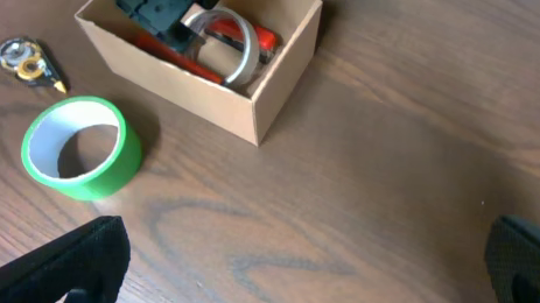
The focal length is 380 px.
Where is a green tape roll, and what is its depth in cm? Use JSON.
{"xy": [83, 112], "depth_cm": 37.3}
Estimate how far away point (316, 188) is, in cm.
38.5
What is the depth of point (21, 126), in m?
0.394
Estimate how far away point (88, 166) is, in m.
0.379
